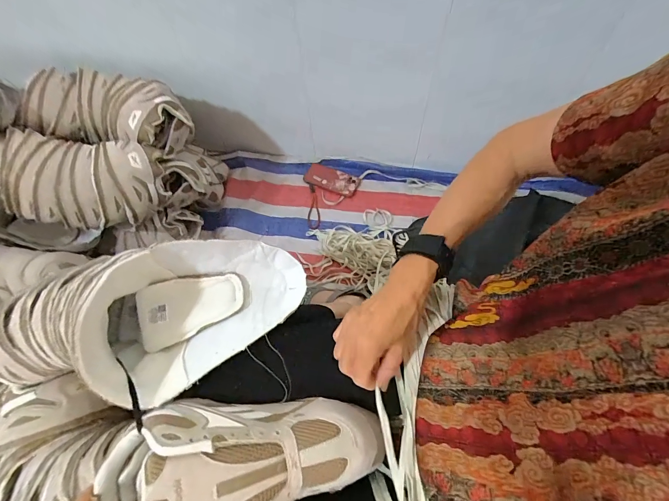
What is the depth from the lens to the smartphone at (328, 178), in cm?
94.2
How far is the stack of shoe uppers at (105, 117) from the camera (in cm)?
69.4
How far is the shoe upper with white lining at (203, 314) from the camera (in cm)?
37.4
